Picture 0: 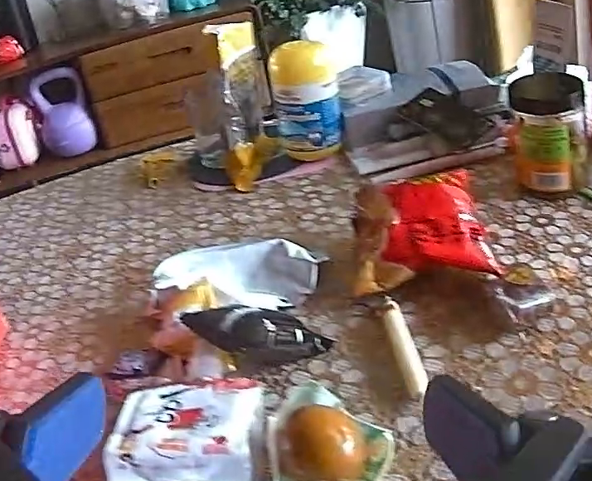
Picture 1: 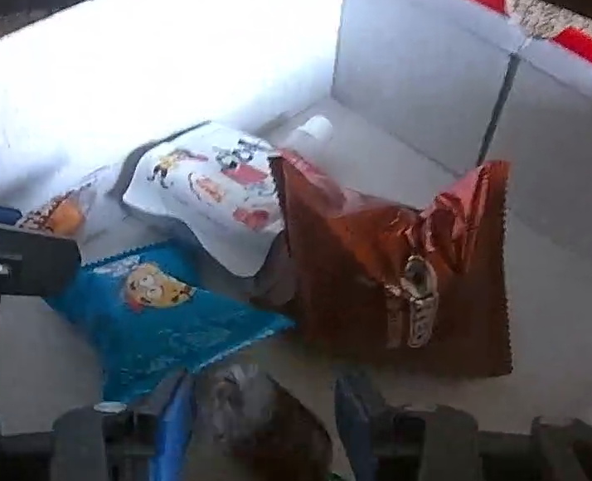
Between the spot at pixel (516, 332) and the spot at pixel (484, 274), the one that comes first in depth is the spot at pixel (484, 274).
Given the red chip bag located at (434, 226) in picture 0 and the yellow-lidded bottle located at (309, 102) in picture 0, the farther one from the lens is the yellow-lidded bottle.
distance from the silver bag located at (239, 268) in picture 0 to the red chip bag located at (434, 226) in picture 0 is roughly 12.5 cm
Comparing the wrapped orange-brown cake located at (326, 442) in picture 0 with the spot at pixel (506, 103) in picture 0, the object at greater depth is the spot at pixel (506, 103) in picture 0.
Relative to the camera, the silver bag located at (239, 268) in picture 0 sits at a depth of 39.3 cm.
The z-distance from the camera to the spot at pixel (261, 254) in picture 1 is 22.4 cm.
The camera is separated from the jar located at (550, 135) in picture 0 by 41.7 cm.
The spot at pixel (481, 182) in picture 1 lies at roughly 20.3 cm from the camera.
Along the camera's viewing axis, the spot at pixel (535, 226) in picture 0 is 41.5 cm out.
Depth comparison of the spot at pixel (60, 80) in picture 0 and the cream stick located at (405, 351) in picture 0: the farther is the spot at pixel (60, 80) in picture 0.
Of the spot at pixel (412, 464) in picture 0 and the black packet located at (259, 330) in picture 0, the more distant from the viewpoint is the black packet located at (259, 330) in picture 0.
